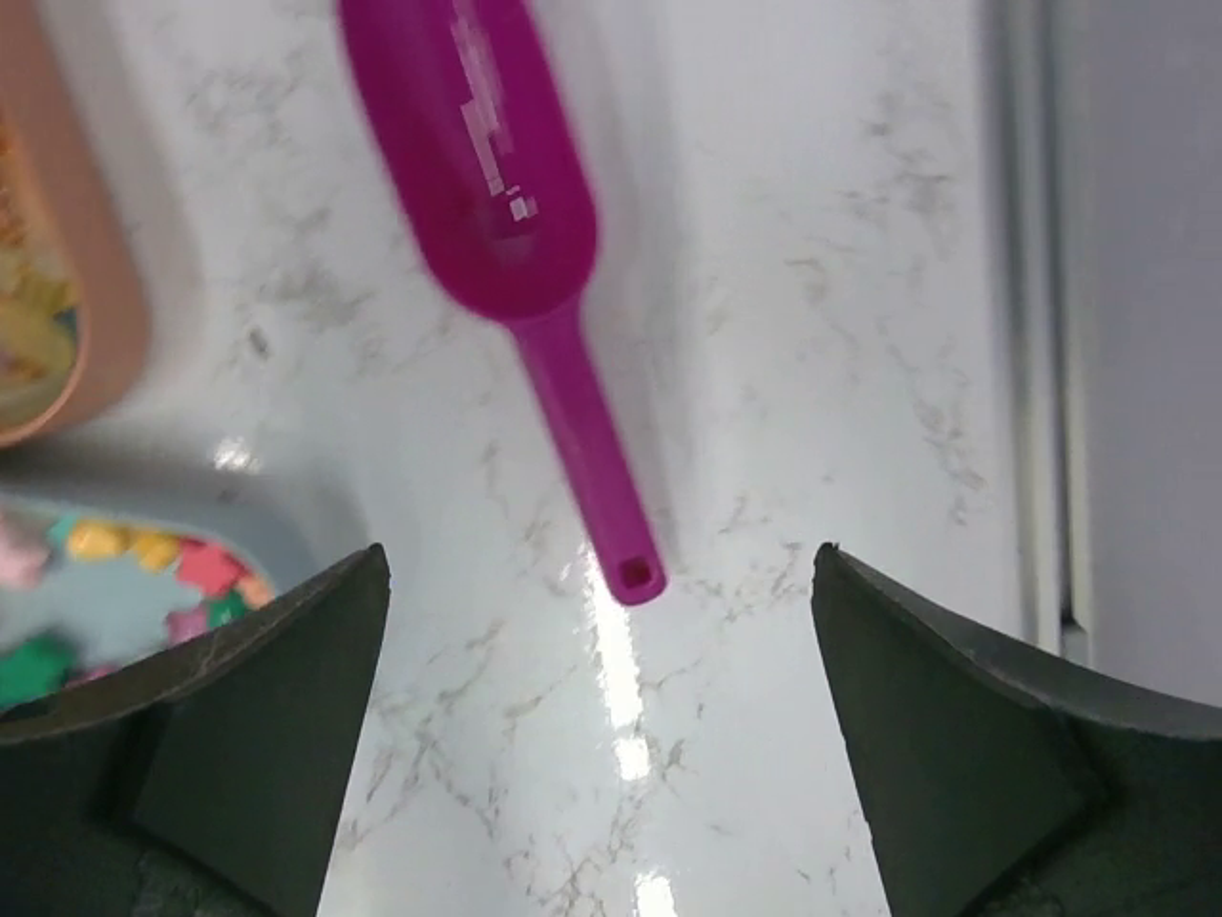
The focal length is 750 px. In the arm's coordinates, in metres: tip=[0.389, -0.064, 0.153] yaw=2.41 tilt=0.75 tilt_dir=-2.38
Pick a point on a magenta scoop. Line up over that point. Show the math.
Magenta scoop: at (516, 211)
Where the gripper would land: (575, 483)
Error right in the picture ≈ -0.018 m
Error up in the picture ≈ 0.092 m
Picture right, in the arm's axes = (cos(yaw), sin(yaw)) = (cos(2.41), sin(2.41)) = (-0.744, 0.668)
Picture up, in the arm's axes = (-sin(yaw), cos(yaw)) = (-0.668, -0.744)
Move = error right * picture right + error up * picture up = -0.018 * (-0.744, 0.668) + 0.092 * (-0.668, -0.744) = (-0.048, -0.080) m
Goal = tip + move = (0.389, -0.064) + (-0.048, -0.080) = (0.341, -0.144) m
Length of the move = sqrt((-0.048)^2 + (-0.080)^2) = 0.093 m
Lined up to begin with (within 0.02 m)? 0.093 >= 0.02, so no
